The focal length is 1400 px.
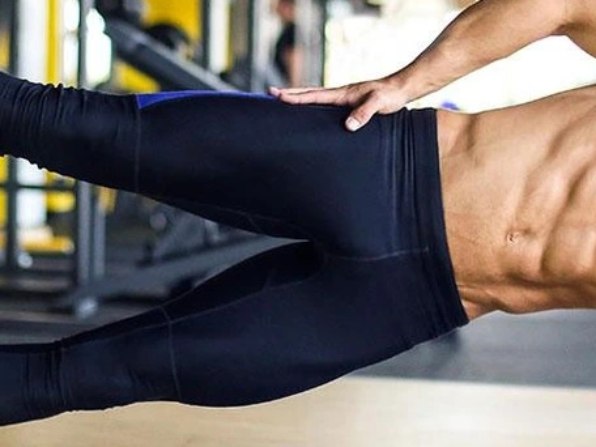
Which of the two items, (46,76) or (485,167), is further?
(46,76)

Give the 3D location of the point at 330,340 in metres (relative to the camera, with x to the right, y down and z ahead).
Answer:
(0.05, 0.18, 2.15)

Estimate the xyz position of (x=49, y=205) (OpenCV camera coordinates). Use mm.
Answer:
(-2207, -159, 12448)

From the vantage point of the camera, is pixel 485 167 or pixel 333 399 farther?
pixel 333 399

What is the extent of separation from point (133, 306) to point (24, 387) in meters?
3.16

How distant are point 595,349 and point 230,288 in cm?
271

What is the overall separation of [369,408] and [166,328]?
4.53ft

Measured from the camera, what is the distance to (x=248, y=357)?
2.14 meters

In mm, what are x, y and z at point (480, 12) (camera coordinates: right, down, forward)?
(287, -332, 2182)

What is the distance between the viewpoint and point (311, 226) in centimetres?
212

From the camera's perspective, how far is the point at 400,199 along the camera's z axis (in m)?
2.11

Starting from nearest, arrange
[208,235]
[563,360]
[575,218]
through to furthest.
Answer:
[575,218]
[563,360]
[208,235]

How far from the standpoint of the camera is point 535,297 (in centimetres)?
219

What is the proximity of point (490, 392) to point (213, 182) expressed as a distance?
182 centimetres

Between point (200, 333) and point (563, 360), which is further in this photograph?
point (563, 360)

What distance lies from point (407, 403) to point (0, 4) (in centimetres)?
326

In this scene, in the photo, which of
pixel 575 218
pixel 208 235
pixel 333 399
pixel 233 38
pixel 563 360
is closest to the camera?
pixel 575 218

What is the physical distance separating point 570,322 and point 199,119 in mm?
3601

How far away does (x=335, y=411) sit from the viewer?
3.41 meters

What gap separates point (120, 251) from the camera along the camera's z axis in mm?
8194

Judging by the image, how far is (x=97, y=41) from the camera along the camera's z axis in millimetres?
12433

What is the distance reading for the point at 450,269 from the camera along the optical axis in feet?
6.98

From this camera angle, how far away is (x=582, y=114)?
7.02 feet
